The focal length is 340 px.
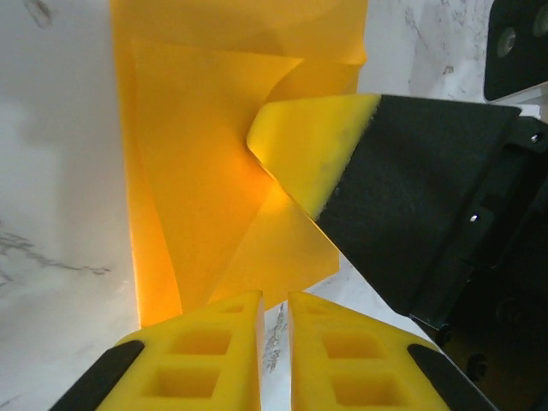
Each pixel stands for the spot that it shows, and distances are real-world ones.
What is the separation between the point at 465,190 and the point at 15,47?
10.2 cm

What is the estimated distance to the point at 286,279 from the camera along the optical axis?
0.476 ft

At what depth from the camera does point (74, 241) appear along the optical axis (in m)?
0.08

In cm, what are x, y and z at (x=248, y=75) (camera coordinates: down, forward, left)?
(-3.9, 10.2, 0.7)

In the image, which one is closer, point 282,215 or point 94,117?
point 94,117

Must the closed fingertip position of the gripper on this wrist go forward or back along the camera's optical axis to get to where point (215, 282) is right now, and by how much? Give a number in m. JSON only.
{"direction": "forward", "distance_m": 0.022}

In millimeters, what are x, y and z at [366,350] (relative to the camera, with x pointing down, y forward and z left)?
(31, 70, -20)

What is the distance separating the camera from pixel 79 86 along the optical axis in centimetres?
7.4

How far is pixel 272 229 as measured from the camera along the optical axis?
130 millimetres

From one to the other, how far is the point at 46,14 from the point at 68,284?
0.201ft

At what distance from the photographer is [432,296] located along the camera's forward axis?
0.09 meters

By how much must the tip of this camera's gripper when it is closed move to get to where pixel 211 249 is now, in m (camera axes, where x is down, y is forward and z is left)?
(-0.014, 0.017, 0.021)

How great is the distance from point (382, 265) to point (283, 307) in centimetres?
7.7

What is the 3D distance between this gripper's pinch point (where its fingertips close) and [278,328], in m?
0.06

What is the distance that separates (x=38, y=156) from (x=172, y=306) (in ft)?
0.20

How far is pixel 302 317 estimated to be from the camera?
74 mm

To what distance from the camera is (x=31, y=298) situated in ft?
0.26

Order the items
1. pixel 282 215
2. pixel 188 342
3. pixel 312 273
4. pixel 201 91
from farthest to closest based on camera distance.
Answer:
pixel 312 273 → pixel 282 215 → pixel 201 91 → pixel 188 342

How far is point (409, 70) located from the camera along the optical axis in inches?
6.54

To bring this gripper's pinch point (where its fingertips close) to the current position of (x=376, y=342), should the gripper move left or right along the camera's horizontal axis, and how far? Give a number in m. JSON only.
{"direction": "right", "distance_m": 0.020}

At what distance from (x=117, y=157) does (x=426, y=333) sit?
97 millimetres

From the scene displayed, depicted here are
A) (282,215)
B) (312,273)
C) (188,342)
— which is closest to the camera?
(188,342)

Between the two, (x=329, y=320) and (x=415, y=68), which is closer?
(x=329, y=320)

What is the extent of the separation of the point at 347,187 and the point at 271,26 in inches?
2.30

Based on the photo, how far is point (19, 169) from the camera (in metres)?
0.07

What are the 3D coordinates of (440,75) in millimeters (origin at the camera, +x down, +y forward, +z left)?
(-74, 191, -96)

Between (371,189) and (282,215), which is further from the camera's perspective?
(282,215)
